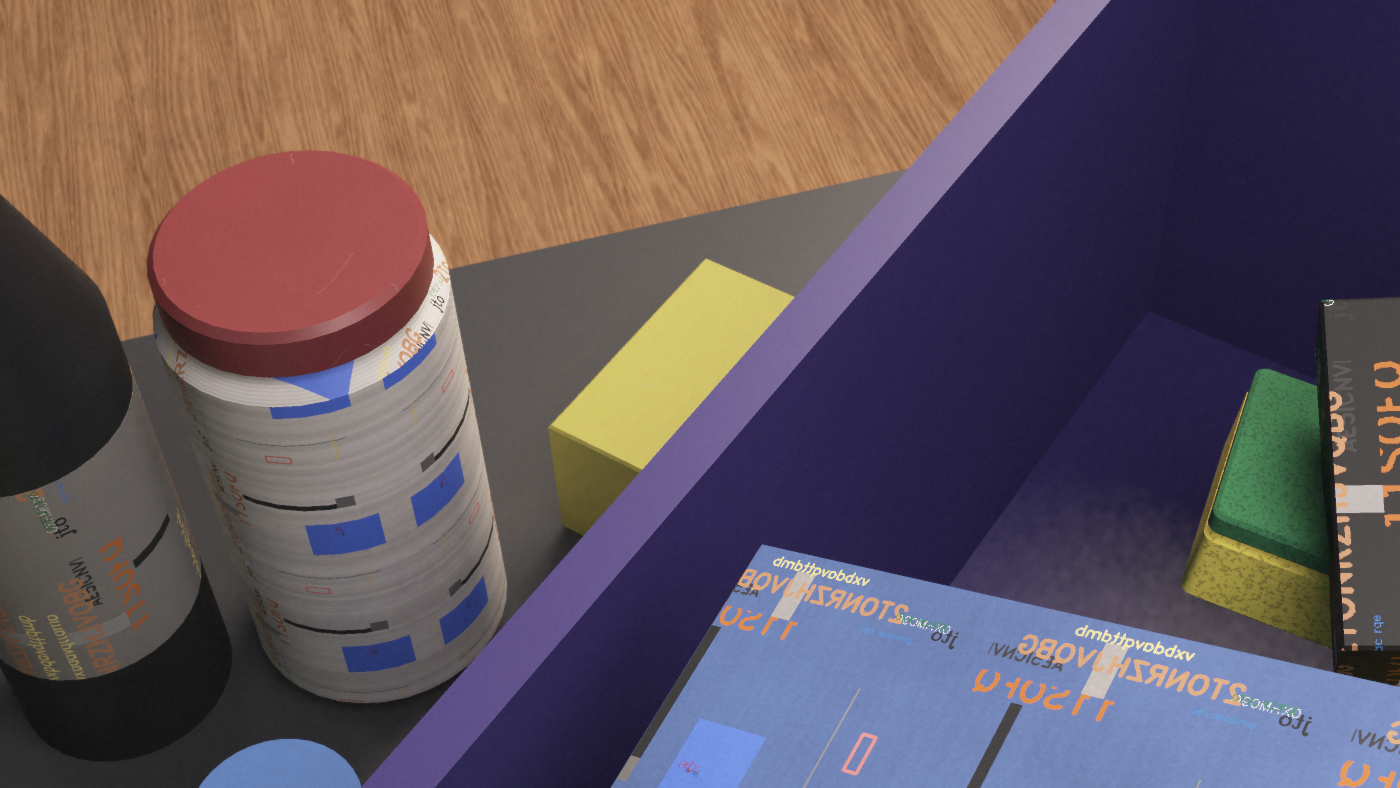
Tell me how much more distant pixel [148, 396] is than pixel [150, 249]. 17.2cm.
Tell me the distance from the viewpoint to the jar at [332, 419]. 47.8cm.
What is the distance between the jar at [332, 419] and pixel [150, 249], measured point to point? 6.0cm.
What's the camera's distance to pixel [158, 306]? 47.6cm.
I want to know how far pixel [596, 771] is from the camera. 41.5cm.
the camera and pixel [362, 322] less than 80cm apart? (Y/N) Y.
